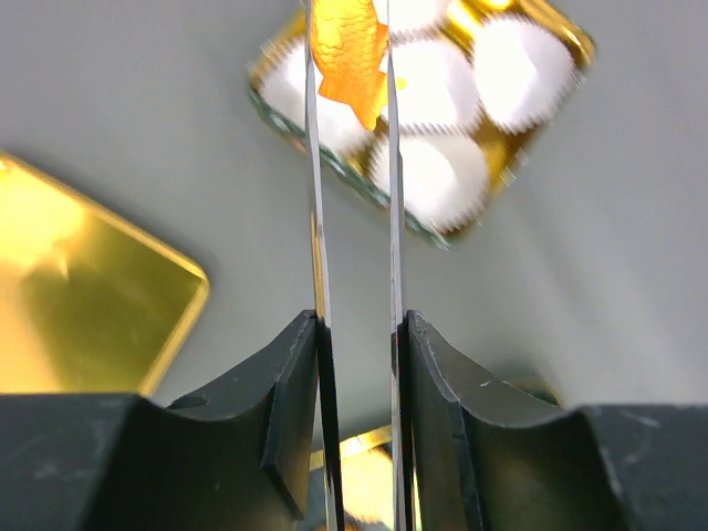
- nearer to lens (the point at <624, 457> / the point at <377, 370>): The point at <624, 457>.
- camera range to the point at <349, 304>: 31.5 cm.
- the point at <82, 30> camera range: 29.3 cm.
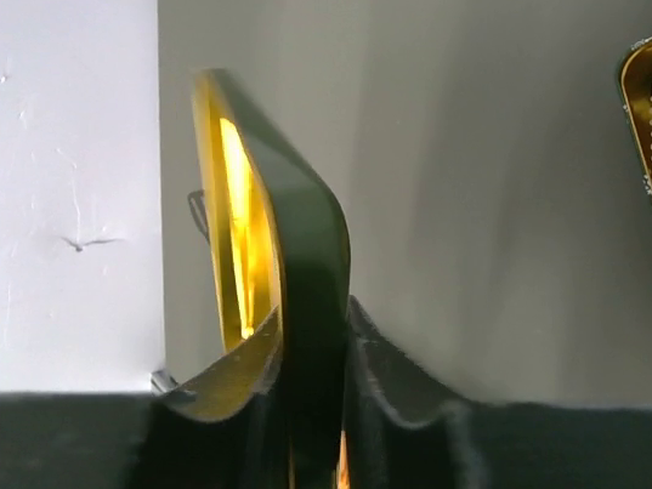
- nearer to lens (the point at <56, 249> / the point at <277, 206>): The point at <277, 206>.
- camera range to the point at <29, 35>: 66.4 cm.
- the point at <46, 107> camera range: 69.7 cm.
